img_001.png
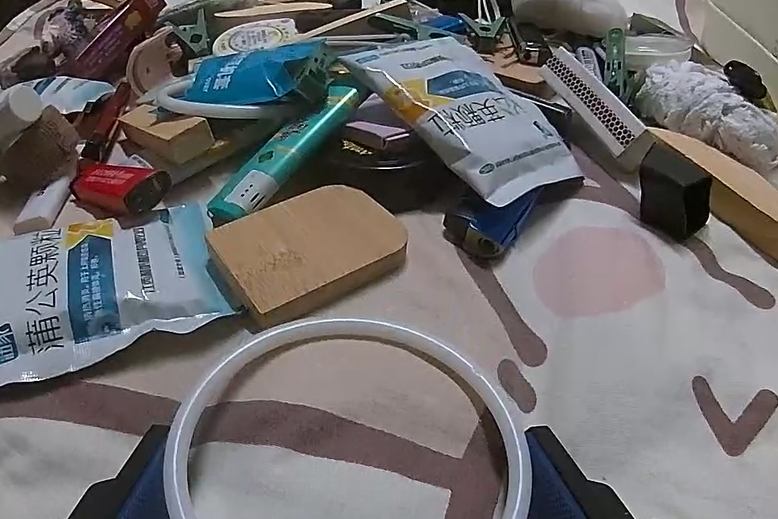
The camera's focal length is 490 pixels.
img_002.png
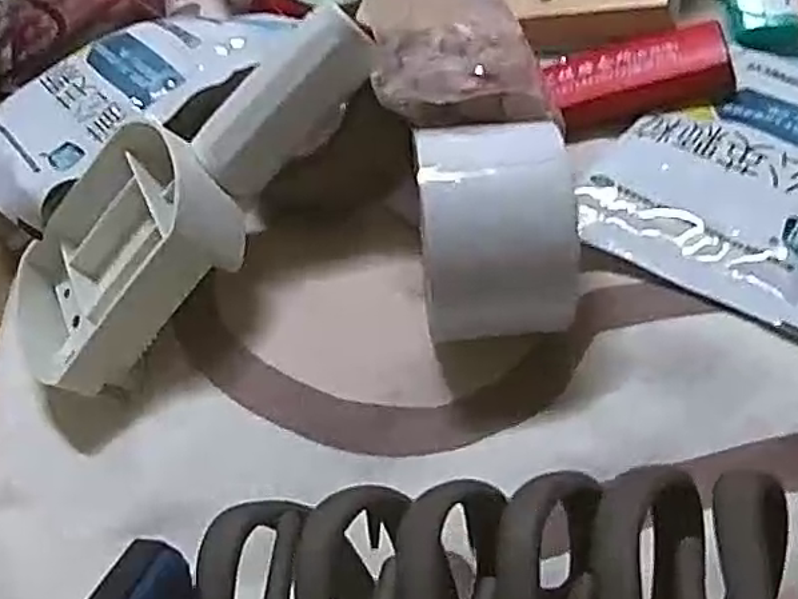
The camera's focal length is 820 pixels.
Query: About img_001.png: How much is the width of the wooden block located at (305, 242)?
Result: 5.5 cm
